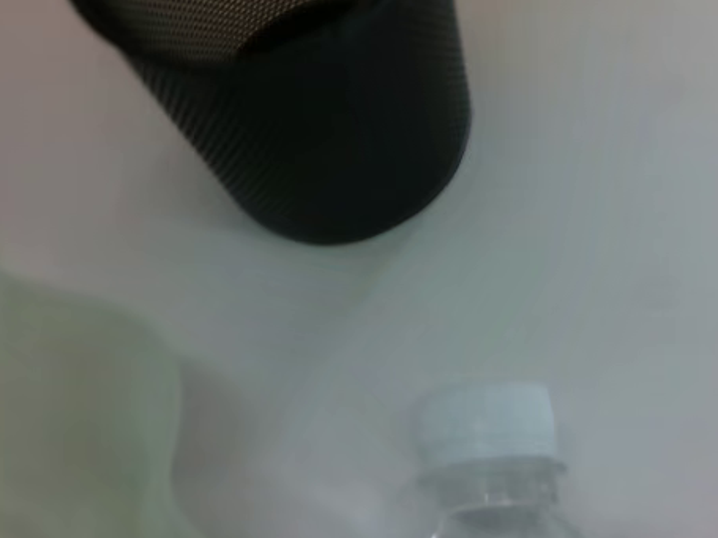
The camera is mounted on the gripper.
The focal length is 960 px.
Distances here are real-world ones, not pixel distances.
distance from point [635, 74] to point [559, 518] is roughly thirteen centimetres
distance from point [229, 423] to point [194, 374] is roughly two centimetres
distance from point [526, 478] to point [570, 265] is roughly six centimetres
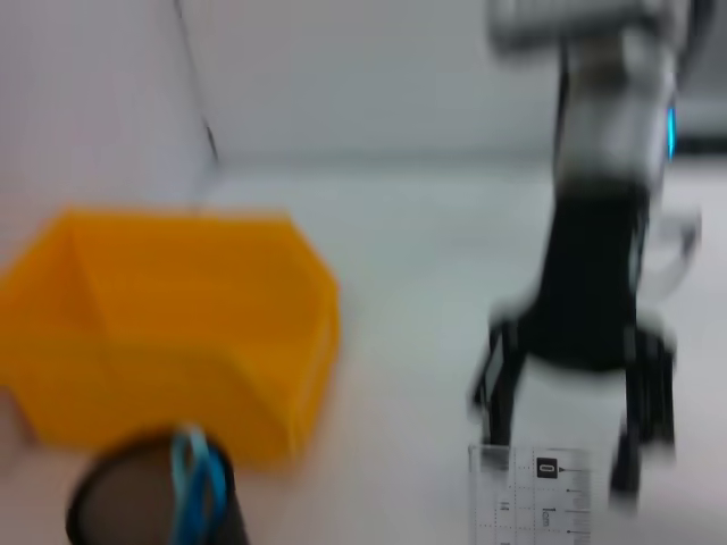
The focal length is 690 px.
distance from the white table at [398, 283] to point [126, 90] is roughly thirty-two centimetres
distance from the yellow bin at [170, 328] to point [82, 174] is roughly fifteen centimetres
distance from point [508, 351] to point [77, 506] is roughly twenty-three centimetres
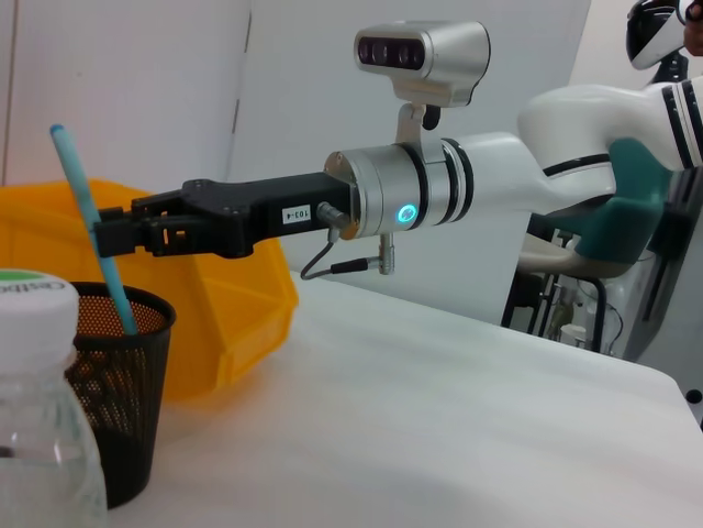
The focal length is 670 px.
distance from the bottle at [38, 430] to point [355, 228] is roughly twenty-five centimetres
distance from the holder at [124, 385] to point [178, 63] is roughly forty-five centimetres
distance from point [591, 266] to point [545, 347] is roughly sixty-seven centimetres
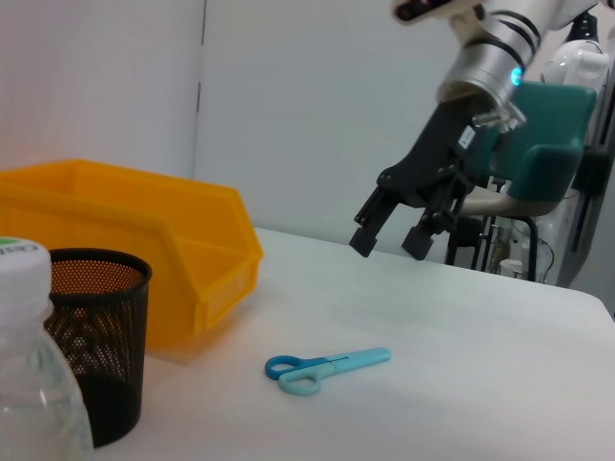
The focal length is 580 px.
distance from point [461, 297] to the teal chair at [547, 155] is roughly seventy-three centimetres
distance from point [605, 36] to point [449, 421] is roughly one hundred ninety-nine centimetres
distance from point [181, 204] to point [148, 234] is roughly thirteen centimetres
